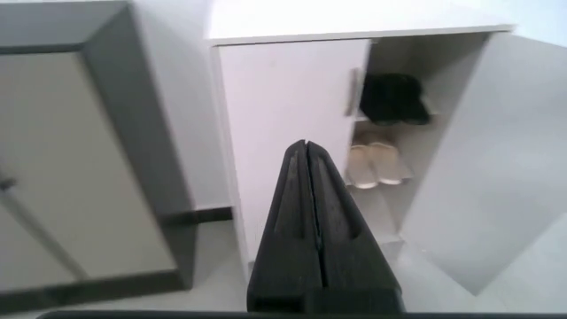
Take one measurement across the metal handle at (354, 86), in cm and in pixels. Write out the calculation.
True size ≈ 8.5 cm
Edge pixels: (351, 116), (357, 68)
Apparent size = √((357 - 351)² + (116 - 68)²) = 48 px
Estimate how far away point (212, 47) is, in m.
0.414
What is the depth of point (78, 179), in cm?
54.5
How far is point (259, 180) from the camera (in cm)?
60.9
